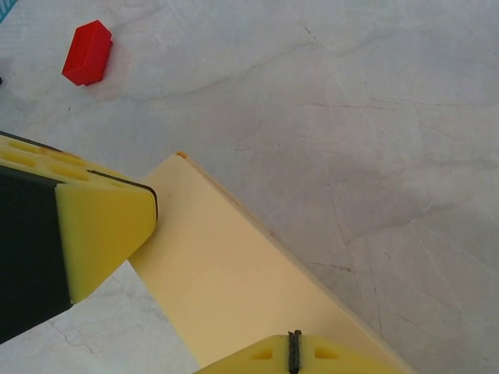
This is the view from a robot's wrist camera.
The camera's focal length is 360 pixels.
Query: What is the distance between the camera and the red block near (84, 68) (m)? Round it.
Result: 0.36
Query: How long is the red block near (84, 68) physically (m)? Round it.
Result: 0.07
